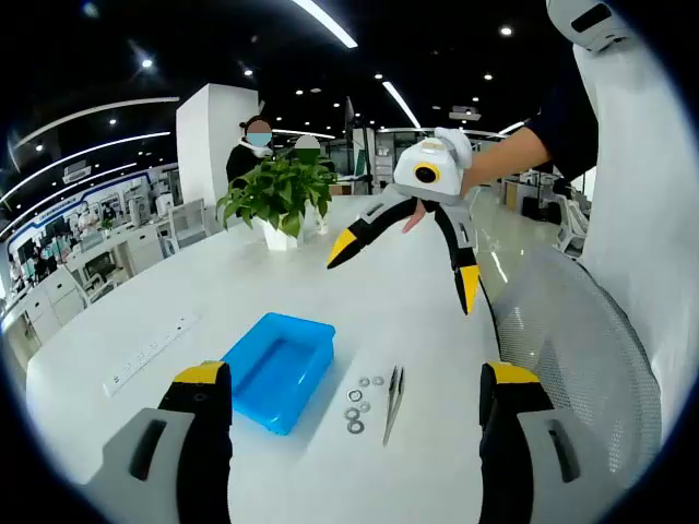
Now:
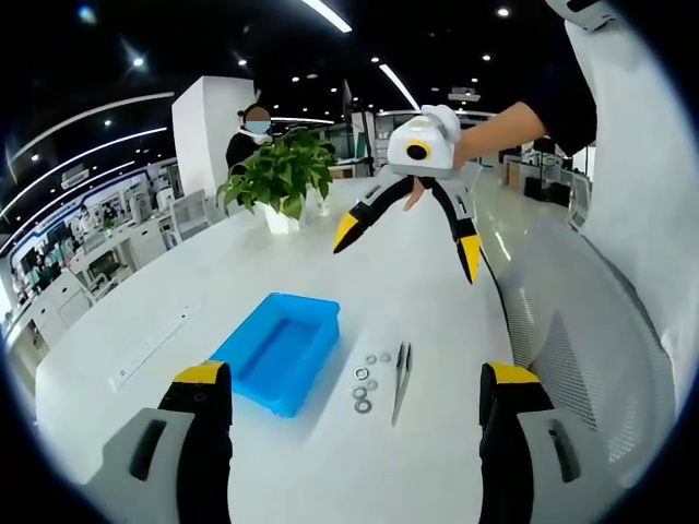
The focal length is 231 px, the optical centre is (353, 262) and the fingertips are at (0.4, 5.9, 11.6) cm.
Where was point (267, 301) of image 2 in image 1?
[263, 320]
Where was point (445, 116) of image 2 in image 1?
[457, 140]
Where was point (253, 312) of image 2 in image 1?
[250, 330]
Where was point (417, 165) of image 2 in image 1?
[424, 188]
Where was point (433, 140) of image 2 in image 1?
[443, 164]
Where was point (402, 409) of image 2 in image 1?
[393, 430]
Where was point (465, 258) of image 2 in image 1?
[463, 287]
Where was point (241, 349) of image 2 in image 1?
[238, 366]
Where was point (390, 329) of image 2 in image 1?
[384, 353]
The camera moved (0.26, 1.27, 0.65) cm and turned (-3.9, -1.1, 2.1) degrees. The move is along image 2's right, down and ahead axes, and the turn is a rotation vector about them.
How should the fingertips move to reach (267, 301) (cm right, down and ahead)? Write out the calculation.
Same point in image 1: (263, 320)
Lens distortion: small
Corrected for the turn = (263, 320) rotated by (3.9, 1.1, -2.1) degrees = (271, 306)
Parallax in y = 306 - 301 = 5 px, too small to triangulate
Estimated depth ≈ 33.3 cm
Right of the camera ≈ -13.3 cm
Down from the camera ≈ 6.0 cm
From the fingertips = (right, down, depth) - fingertips = (-13.3, 6.0, 33.3) - (0.4, 5.9, 11.6) = (-13.7, 0.1, 21.7) cm
Would the fingertips close on that exact spot? no
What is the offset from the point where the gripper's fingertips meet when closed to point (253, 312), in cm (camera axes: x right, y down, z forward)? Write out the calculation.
Same point in image 1: (250, 330)
Lens distortion: small
Corrected for the turn = (250, 330) rotated by (3.9, 1.1, -2.1) degrees = (259, 316)
Parallax in x = 259 - 253 = 6 px, too small to triangulate
Estimated depth ≈ 30.7 cm
Right of the camera ≈ -14.5 cm
Down from the camera ≈ 7.2 cm
From the fingertips = (right, down, depth) - fingertips = (-14.5, 7.2, 30.7) - (0.4, 5.9, 11.6) = (-14.9, 1.3, 19.1) cm
Would the fingertips close on that exact spot? no
